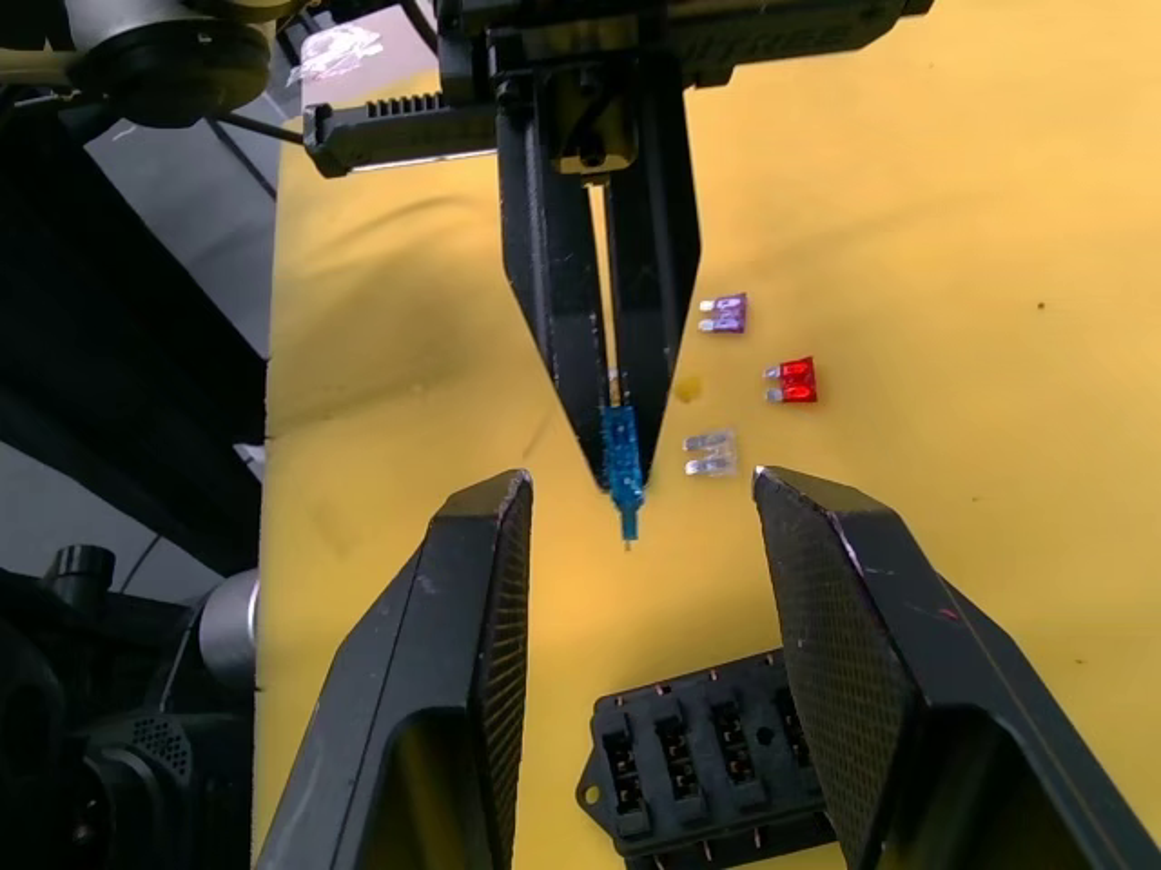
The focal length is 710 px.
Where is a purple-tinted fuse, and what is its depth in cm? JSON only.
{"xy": [722, 316], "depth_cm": 29.0}
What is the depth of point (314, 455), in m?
0.299
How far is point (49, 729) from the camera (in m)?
0.249
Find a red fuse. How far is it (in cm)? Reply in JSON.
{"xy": [793, 374], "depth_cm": 26.5}
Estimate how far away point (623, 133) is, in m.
0.120
